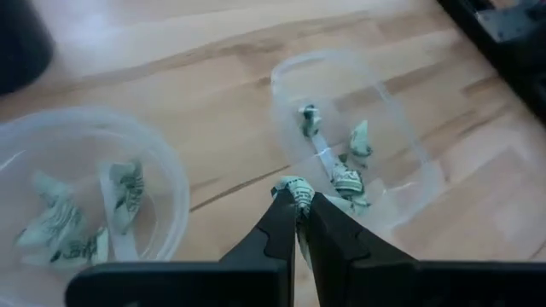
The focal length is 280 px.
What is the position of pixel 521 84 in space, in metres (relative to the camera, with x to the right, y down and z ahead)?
(0.334, -0.097, 0.371)

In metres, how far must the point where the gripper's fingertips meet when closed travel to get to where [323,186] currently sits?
0.130

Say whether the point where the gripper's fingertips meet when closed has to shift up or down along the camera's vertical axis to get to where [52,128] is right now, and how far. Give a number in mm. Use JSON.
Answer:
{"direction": "up", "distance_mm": 34}

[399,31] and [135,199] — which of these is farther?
[399,31]

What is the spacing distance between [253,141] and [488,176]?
0.864 ft

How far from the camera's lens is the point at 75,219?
16.3cm

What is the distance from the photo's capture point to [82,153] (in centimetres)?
19.2

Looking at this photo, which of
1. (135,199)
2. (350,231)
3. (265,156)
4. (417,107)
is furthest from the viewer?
(417,107)

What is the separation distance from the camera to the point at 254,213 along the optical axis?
0.211 meters

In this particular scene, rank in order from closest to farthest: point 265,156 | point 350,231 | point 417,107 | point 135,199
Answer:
point 350,231, point 135,199, point 265,156, point 417,107

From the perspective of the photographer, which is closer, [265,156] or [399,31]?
[265,156]

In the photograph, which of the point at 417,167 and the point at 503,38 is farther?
the point at 503,38

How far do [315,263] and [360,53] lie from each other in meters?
0.291

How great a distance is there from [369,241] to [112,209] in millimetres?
175

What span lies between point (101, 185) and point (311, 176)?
0.158m

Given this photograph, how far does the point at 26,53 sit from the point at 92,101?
0.047m

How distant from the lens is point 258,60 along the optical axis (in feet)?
0.886

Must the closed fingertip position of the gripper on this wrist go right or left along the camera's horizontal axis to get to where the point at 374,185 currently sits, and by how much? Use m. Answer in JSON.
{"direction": "right", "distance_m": 0.081}

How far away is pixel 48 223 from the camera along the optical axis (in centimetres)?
15.3

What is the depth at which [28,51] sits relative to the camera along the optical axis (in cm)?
18.7

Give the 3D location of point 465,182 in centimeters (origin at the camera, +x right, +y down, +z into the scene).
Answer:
(19.9, 2.7, 28.7)

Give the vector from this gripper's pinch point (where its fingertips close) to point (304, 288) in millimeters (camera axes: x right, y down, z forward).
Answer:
(11, 77, 90)

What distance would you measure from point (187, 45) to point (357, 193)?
20.1 centimetres

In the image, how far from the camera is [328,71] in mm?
291

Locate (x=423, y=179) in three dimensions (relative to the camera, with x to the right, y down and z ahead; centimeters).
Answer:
(14.7, 2.3, 27.2)

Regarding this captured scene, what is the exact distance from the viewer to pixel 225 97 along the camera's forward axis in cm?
24.3

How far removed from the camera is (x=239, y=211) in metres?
0.208
